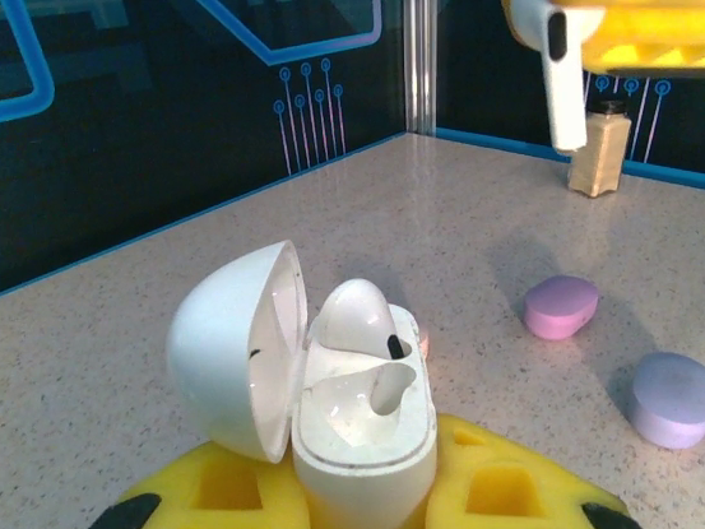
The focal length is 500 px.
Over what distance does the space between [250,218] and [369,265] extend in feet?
0.596

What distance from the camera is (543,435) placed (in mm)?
280

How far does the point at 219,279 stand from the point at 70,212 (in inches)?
20.90

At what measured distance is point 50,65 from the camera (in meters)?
0.472

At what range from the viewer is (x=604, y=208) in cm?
52.4

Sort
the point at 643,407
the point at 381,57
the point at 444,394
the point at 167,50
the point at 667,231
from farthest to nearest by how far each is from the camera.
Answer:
the point at 381,57
the point at 167,50
the point at 667,231
the point at 444,394
the point at 643,407

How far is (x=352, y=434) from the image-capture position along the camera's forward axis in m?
0.066

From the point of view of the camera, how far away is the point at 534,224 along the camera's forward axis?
50.2 centimetres

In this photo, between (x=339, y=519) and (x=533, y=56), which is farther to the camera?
(x=533, y=56)

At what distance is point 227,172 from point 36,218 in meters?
0.223

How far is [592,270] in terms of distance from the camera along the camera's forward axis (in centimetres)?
42.2

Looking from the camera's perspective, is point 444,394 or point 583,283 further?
point 583,283

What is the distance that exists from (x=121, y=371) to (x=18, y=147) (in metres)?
0.268

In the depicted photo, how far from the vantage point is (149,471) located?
281 mm

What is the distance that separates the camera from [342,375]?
76mm

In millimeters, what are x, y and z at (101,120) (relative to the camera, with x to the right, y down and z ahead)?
(-261, -150, 518)

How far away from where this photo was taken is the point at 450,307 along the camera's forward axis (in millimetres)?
392

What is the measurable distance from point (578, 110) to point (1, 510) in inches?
13.09

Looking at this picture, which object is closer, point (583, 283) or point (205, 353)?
point (205, 353)

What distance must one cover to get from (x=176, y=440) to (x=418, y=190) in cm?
40.9

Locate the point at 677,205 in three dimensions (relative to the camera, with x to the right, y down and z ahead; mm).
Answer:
(346, -63, 516)

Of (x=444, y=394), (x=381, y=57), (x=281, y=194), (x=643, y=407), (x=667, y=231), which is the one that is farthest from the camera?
(x=381, y=57)

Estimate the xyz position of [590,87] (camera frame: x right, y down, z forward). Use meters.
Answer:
(0.322, -0.239, 0.658)
